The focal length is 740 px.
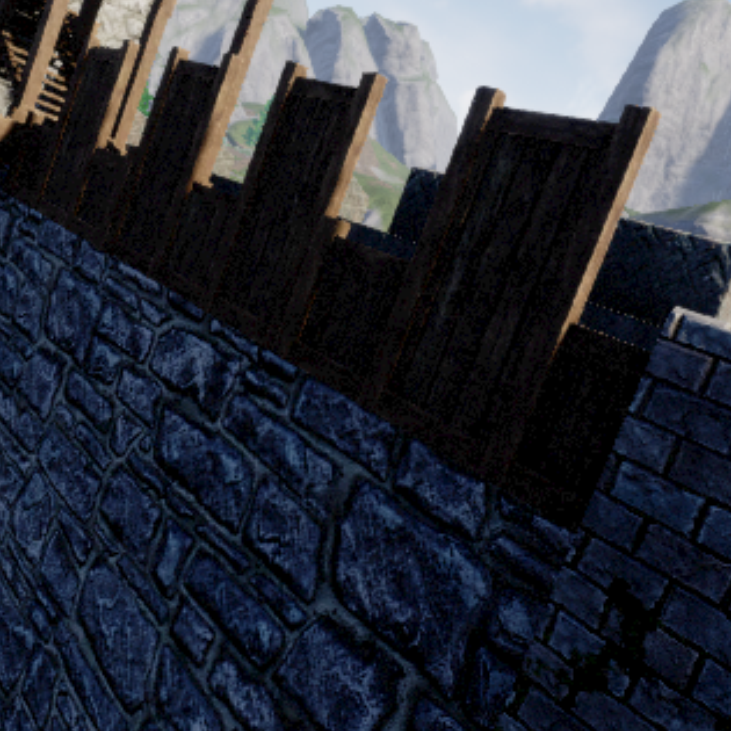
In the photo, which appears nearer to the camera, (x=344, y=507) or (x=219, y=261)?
(x=344, y=507)

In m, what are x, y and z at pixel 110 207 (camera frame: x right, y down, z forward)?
(-2.68, -1.66, 7.45)

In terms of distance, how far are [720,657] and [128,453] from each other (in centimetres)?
513

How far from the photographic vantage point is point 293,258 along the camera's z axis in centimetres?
567

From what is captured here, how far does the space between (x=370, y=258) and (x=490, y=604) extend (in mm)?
2306

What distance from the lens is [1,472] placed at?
8.44 m

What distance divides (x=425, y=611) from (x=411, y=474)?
0.80 meters

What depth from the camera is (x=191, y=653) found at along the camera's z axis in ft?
19.4

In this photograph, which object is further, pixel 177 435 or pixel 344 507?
pixel 177 435

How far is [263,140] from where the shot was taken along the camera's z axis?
19.7ft

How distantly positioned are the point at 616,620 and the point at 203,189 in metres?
4.83

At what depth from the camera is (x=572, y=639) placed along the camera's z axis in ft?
11.7

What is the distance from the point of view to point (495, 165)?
461cm

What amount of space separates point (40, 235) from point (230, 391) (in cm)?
429

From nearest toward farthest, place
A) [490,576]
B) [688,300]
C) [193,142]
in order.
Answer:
[490,576], [193,142], [688,300]

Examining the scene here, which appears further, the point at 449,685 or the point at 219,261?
the point at 219,261

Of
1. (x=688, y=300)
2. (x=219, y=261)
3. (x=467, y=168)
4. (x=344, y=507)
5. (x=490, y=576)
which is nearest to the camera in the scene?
(x=490, y=576)

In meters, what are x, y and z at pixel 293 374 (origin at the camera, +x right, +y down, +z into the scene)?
(-0.56, 0.05, 5.58)

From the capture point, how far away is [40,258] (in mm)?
8580

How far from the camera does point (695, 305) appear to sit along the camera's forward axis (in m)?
7.52

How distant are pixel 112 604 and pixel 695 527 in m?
5.17

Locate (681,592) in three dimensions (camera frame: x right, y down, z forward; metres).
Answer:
(1.29, 0.92, 3.30)

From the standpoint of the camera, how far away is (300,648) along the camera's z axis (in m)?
5.22
